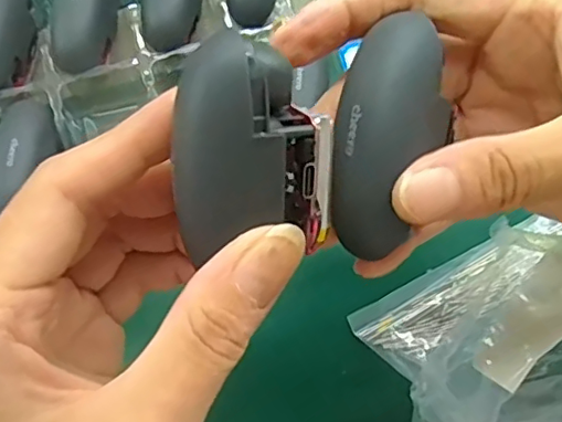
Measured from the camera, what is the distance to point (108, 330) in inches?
7.16

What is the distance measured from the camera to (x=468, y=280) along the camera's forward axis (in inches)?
11.09

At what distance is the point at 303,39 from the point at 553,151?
0.072 meters

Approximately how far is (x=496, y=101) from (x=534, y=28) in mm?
27

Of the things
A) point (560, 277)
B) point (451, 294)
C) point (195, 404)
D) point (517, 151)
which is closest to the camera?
point (195, 404)

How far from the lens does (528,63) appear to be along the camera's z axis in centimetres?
17.9

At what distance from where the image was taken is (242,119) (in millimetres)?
139

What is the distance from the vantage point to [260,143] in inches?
5.60

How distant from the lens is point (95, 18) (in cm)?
28.9

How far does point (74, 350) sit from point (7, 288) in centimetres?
4.3

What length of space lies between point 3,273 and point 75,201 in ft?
0.076

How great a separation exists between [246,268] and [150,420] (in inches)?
1.56

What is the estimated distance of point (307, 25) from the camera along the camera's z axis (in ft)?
0.563

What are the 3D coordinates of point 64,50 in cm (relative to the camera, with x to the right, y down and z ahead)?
(-10.0, -7.3, 28.2)

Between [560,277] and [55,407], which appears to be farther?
[560,277]

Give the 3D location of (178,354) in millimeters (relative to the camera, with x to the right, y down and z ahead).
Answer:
(-23, 32, 135)

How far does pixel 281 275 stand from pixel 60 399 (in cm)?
5.8

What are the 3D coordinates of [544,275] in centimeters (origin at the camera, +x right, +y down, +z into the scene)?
(10.1, 2.5, 24.0)

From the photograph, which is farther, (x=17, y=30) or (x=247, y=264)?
(x=17, y=30)

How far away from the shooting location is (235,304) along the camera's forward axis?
14.2 cm

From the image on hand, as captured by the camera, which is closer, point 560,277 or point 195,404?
point 195,404

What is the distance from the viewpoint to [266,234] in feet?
0.475

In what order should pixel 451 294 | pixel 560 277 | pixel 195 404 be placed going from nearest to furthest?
pixel 195 404 < pixel 560 277 < pixel 451 294
